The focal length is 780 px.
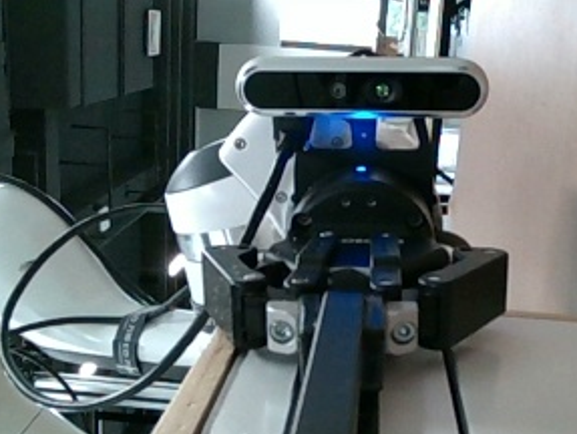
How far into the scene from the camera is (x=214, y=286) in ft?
1.00

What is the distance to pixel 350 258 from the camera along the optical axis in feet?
0.96

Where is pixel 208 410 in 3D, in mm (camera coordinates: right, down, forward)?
(-25, 62, 253)

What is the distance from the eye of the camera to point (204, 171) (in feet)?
1.47

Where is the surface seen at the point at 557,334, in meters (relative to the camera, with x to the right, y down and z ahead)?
(0.117, 0.051, 0.328)

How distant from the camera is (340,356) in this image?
0.20 m

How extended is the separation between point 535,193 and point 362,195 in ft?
1.32

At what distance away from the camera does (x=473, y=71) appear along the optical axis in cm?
31.3

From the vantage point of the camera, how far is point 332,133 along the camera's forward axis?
1.129 feet

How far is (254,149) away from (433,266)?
0.14 metres

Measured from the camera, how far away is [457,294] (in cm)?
27.1

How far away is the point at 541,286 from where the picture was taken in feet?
2.08

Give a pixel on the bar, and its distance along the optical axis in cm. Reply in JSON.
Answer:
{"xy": [332, 404], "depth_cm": 17.9}

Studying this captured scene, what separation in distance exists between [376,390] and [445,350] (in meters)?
0.05
